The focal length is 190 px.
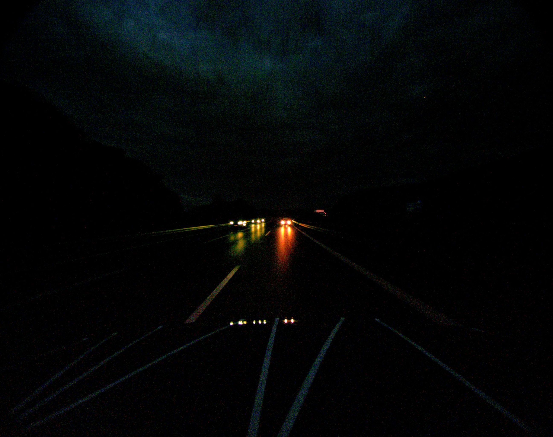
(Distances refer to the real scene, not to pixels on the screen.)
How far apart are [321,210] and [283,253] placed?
62.5m

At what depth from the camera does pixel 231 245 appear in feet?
40.2

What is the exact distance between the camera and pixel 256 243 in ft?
42.8

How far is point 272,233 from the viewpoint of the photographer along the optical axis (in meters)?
20.5

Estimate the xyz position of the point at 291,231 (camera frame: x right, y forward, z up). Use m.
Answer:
(1.69, 22.80, -1.31)

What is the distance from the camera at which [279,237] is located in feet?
54.7

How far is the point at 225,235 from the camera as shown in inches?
747

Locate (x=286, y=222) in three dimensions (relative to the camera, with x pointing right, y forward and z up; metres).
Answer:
(1.94, 42.29, -0.49)

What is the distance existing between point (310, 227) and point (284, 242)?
8.64 m

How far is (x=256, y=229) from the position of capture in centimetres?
2854

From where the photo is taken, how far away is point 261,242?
1345cm

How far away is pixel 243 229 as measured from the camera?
28134 millimetres

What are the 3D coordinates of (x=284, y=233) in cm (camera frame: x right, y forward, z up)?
(80, 2089, -136)

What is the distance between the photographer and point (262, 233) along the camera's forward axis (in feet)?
67.0

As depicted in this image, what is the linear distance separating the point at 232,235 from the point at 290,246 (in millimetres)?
9049
